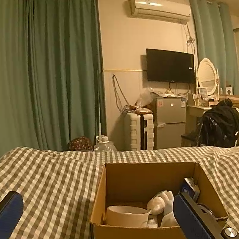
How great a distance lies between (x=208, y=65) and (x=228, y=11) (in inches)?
51.66

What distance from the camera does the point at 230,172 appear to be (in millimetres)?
442

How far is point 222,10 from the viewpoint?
2391 millimetres

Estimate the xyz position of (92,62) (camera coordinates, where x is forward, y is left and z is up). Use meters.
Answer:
(2.293, 0.332, 0.754)

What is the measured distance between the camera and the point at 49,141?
7.408ft

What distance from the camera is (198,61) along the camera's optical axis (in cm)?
245.1

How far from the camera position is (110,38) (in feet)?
7.351

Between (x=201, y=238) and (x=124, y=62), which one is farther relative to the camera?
(x=124, y=62)

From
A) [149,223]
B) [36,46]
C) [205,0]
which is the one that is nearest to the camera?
[149,223]

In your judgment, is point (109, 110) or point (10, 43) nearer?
point (10, 43)

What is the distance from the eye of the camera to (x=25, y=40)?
1.942 m

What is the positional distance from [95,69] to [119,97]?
472mm

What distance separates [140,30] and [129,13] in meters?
0.286

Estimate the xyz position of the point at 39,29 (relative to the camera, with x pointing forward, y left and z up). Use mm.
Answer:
(2058, 1005, 1229)

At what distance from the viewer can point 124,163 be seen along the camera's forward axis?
0.387 m

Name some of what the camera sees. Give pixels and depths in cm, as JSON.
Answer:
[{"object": "open cardboard box", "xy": [134, 238], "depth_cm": 21.5}, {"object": "small fridge", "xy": [169, 122], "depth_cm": 207.2}, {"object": "suitcase", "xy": [139, 131], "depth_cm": 197.9}, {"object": "bed stand green curtains", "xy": [28, 71], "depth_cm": 199.9}, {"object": "checked bedspread", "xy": [51, 181], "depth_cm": 38.4}, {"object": "small blue carton", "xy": [190, 187], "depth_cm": 35.0}]

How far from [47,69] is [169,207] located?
223.7 centimetres

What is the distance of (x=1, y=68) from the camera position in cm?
121.5
